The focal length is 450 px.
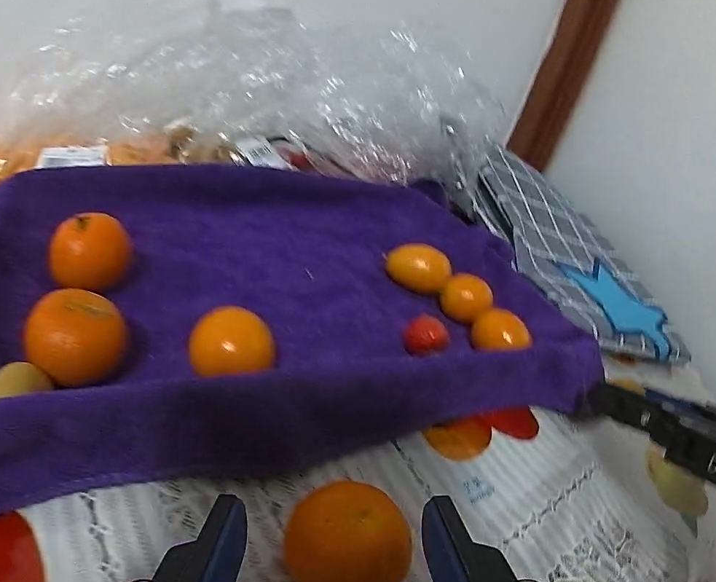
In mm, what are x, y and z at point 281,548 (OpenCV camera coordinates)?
(-25, 82, 125)

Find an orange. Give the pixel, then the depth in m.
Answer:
[347, 541], 0.105 m

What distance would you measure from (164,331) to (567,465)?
0.698ft

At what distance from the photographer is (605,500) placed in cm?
19.0

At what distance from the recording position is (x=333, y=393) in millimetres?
150

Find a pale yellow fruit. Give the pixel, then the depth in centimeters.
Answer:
(19, 381), 11.6 centimeters

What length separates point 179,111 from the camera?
35.0 centimetres

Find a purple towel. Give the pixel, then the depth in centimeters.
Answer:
(210,425), 12.8 centimeters

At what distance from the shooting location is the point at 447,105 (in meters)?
0.391

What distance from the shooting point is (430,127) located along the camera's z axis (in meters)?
0.404

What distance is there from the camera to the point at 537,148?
2.216 ft

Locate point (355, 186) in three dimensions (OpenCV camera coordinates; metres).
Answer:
(-0.002, -0.086, 0.356)

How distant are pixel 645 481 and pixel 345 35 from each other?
405 mm

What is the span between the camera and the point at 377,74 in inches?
15.05

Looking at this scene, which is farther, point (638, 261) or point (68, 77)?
point (638, 261)

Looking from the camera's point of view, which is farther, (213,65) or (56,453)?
(213,65)

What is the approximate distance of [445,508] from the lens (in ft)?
0.319

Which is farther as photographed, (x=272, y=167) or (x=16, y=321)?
(x=272, y=167)

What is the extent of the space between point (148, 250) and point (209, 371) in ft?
0.391

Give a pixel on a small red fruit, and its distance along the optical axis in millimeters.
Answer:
[425,334], 225 millimeters

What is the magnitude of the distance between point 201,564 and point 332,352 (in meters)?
0.144
